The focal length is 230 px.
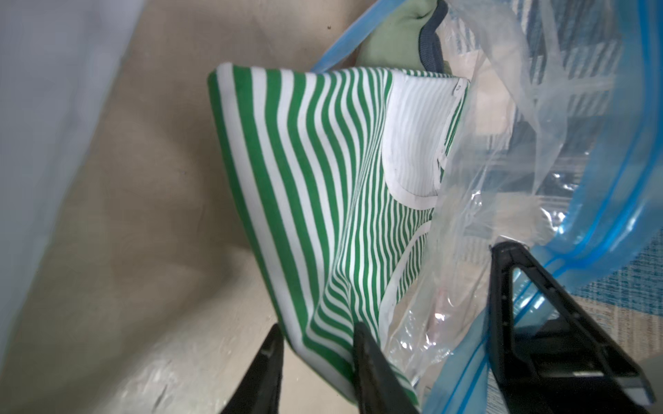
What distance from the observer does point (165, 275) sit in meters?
0.09

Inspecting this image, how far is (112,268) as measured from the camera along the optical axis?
7.2cm

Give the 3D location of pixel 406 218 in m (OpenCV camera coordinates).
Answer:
(0.077, 0.014, 0.206)

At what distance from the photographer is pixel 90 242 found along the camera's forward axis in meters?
0.07

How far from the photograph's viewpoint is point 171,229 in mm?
84

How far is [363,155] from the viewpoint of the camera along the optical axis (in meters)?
0.12

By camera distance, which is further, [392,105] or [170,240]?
[392,105]

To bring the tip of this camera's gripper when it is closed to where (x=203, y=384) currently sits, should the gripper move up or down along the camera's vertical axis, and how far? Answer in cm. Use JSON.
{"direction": "down", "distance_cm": 2.5}

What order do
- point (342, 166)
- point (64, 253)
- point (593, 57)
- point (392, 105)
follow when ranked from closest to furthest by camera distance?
1. point (64, 253)
2. point (342, 166)
3. point (392, 105)
4. point (593, 57)

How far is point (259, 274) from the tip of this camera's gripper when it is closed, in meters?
0.04

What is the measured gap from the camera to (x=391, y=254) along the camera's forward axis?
7.73 inches

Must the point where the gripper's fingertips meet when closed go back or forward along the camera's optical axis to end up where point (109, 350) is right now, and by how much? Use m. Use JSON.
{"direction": "back", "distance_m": 0.022}

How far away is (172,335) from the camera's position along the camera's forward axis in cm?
8.8

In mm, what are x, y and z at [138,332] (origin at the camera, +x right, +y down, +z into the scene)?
(-63, 42, 80)

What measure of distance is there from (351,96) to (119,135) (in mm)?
91

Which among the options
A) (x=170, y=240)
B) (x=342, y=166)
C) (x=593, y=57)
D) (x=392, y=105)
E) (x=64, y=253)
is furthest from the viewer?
(x=593, y=57)

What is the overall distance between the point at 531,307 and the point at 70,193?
0.774ft

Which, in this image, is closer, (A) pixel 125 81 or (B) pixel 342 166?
(A) pixel 125 81

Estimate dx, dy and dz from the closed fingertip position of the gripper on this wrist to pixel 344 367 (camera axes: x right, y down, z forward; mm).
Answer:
(9, 5, -13)

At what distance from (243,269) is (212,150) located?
0.178 ft

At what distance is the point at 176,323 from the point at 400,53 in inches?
7.42

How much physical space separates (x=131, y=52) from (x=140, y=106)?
0.01m

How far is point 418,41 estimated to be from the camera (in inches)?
6.47

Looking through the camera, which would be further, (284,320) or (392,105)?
(392,105)

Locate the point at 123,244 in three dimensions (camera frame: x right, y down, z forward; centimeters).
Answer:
(-6.3, 1.3, 7.4)

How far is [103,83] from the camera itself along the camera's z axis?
0.203ft
